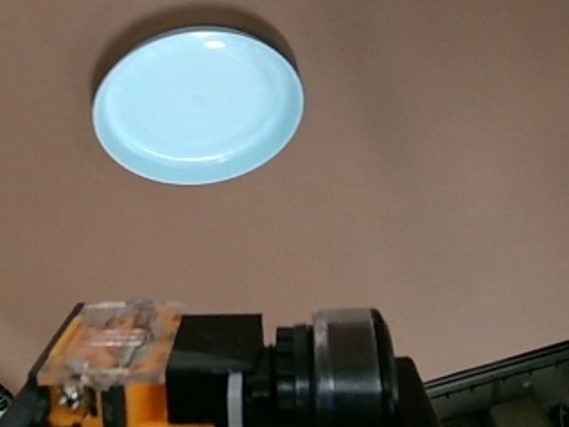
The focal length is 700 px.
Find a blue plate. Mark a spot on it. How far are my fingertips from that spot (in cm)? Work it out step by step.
Where the fingertips would meet: pixel (225, 383), depth ≈ 16.4 cm
Blue plate: pixel (201, 104), depth ≈ 63.2 cm
Forward = object depth − fingertip depth = 63.2 − 16.4 = 46.8 cm
Right of the fingertips ≈ -5.2 cm
Down from the fingertips ≈ -8.3 cm
Distance = √(forward² + right² + down²) = √(46.8² + (-5.2)² + (-8.3)²) = 47.8 cm
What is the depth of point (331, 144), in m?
0.711
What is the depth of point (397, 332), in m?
1.047
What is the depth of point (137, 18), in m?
0.561
